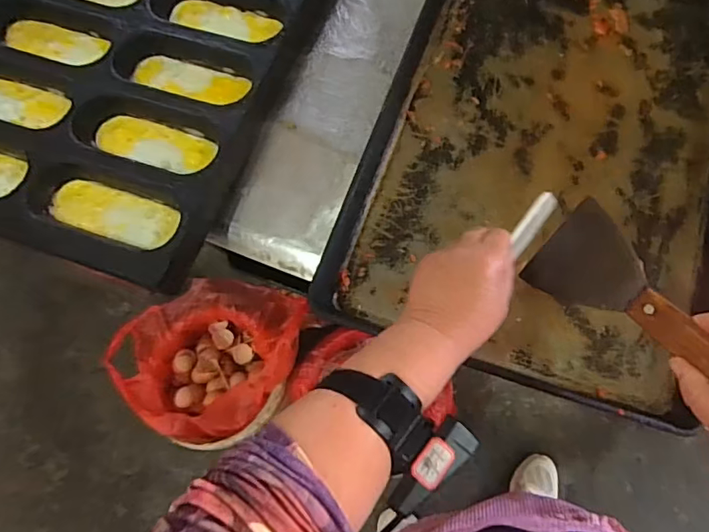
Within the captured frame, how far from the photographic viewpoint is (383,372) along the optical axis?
35.1 cm

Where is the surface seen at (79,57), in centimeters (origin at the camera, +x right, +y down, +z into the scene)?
(-34.7, -27.0, 70.8)

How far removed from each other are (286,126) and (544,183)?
325 millimetres

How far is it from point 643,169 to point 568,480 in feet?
2.78

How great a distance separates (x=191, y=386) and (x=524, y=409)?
2.387ft

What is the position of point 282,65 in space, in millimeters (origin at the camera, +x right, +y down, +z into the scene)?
(-87, -253, 657)

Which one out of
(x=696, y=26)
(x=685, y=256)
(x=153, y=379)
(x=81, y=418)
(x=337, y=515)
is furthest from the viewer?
(x=81, y=418)

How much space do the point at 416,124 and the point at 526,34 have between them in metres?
0.20

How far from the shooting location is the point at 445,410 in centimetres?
99.9

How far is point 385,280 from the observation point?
1.917 feet

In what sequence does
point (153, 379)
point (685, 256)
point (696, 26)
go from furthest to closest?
1. point (153, 379)
2. point (696, 26)
3. point (685, 256)

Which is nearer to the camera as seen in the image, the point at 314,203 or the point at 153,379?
the point at 314,203

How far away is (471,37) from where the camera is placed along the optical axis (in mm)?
655

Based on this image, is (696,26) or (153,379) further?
(153,379)

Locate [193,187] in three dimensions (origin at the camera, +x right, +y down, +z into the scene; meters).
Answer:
(-0.171, -0.088, 0.593)

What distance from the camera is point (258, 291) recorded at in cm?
107.5

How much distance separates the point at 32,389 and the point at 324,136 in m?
1.09

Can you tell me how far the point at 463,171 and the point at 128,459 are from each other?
1.22 meters

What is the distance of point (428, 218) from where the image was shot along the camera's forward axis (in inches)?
23.27

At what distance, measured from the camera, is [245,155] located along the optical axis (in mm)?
643

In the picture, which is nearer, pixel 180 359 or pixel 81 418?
pixel 180 359

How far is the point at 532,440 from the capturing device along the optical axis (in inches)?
45.99

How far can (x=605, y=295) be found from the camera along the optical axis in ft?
1.31
